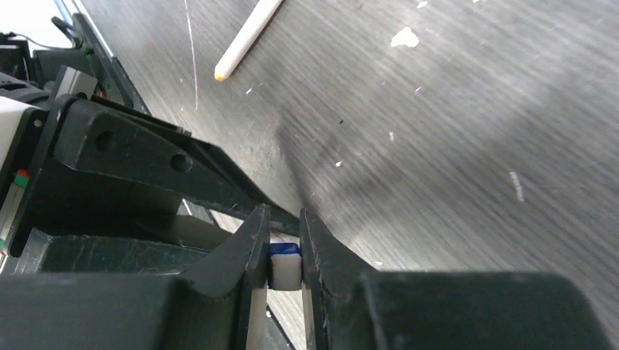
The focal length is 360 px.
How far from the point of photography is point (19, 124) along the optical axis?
0.383ft

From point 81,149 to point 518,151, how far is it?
0.465 ft

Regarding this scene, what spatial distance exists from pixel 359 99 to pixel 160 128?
93 millimetres

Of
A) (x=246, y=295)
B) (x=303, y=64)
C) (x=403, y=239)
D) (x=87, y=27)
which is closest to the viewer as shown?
(x=246, y=295)

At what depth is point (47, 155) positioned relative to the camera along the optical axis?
0.116 m

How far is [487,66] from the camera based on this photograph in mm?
116

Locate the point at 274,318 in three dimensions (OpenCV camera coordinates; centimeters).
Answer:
(-2.4, 9.8, 24.4)

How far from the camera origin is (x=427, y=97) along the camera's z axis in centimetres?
13.3

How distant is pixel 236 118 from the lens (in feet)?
0.752

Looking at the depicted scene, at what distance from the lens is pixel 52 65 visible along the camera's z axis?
376 mm

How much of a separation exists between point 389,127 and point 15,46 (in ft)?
1.339

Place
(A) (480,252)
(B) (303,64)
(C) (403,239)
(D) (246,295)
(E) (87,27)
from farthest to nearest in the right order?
1. (E) (87,27)
2. (B) (303,64)
3. (C) (403,239)
4. (A) (480,252)
5. (D) (246,295)

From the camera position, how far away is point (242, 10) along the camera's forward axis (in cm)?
20.2

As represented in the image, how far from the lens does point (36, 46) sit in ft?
1.270

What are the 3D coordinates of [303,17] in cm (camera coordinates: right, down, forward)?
(-0.3, -7.5, 17.0)

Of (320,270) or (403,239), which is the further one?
(403,239)

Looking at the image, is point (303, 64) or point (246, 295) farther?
point (303, 64)

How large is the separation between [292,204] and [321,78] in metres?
0.072

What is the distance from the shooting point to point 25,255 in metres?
0.118

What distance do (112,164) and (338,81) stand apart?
0.099 metres

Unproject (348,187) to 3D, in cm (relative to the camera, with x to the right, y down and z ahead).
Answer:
(1.8, 0.6, 17.1)

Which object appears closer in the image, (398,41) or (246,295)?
(246,295)

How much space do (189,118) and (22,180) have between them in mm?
167
